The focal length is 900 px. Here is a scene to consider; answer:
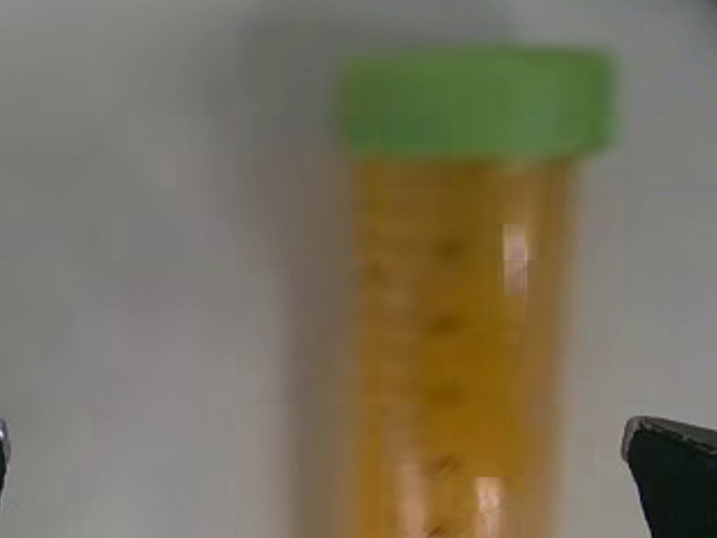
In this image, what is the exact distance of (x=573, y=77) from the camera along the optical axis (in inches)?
4.85

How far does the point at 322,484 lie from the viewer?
14.3 centimetres

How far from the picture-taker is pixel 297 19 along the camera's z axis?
130 mm

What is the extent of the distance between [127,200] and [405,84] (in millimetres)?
44

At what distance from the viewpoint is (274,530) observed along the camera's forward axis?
0.142m

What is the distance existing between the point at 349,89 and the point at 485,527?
6.3 centimetres

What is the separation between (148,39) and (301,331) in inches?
1.89

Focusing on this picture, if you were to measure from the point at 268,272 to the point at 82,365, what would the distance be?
0.032 m

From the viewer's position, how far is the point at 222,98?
13.1cm

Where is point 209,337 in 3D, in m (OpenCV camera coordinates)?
(-0.023, 0.011, 0.136)

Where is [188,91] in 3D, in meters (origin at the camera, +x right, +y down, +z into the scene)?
(-0.024, -0.025, 0.130)

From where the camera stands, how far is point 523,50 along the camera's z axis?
12.9 cm

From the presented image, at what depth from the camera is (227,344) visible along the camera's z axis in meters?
0.137

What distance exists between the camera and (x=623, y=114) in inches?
5.41

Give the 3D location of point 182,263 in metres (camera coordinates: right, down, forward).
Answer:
(-0.027, -0.001, 0.134)

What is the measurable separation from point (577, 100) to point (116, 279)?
6.9 cm

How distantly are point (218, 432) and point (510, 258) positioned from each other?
5.2cm

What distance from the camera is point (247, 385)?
13.8cm
